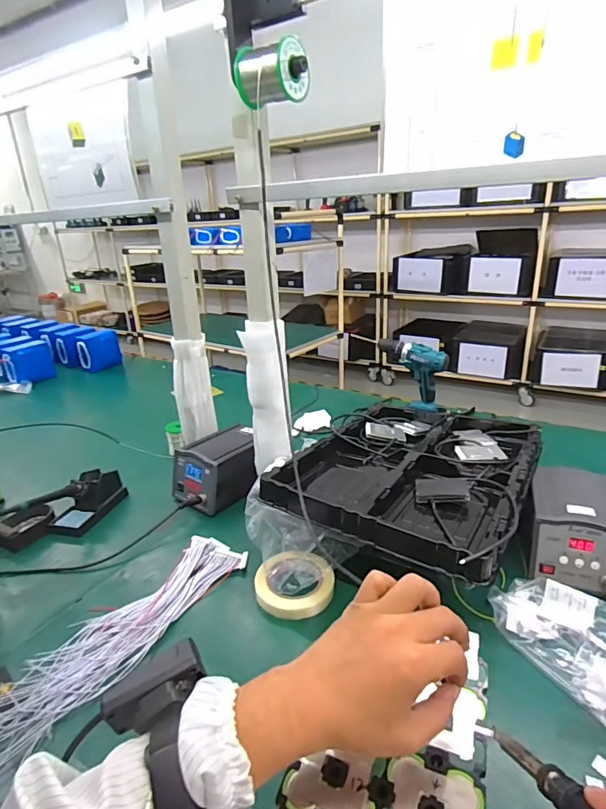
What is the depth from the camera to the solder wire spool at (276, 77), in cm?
60.0
